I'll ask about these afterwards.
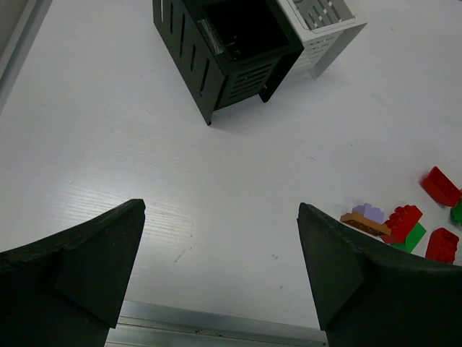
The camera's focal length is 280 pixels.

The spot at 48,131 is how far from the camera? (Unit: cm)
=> 36.3 cm
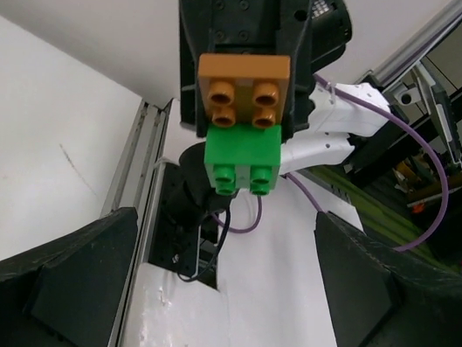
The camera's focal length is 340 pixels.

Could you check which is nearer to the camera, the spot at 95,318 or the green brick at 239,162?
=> the spot at 95,318
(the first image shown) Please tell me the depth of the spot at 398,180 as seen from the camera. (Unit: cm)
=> 46.6 cm
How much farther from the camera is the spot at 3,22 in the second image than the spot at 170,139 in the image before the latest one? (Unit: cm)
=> 17.0 cm
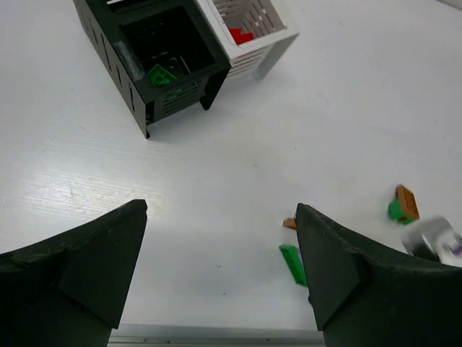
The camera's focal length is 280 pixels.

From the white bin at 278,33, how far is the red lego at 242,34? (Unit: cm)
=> 6.9 cm
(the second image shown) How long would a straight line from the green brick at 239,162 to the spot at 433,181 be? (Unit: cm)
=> 454.7 cm
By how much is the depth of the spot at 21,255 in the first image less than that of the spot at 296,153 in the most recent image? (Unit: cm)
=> 39.7 cm
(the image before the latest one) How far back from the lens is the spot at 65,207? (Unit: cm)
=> 43.6 cm
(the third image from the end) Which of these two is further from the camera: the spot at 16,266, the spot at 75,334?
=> the spot at 75,334
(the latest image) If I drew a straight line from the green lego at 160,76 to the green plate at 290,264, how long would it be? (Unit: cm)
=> 32.4 cm
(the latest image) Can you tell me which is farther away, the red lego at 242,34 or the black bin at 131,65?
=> the red lego
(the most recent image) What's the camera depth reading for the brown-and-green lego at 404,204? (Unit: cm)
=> 47.6 cm
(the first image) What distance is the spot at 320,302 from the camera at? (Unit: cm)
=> 11.2 cm
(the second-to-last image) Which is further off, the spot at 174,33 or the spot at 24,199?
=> the spot at 174,33
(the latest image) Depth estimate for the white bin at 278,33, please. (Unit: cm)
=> 34.1 cm
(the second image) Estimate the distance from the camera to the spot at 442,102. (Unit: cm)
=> 61.7 cm
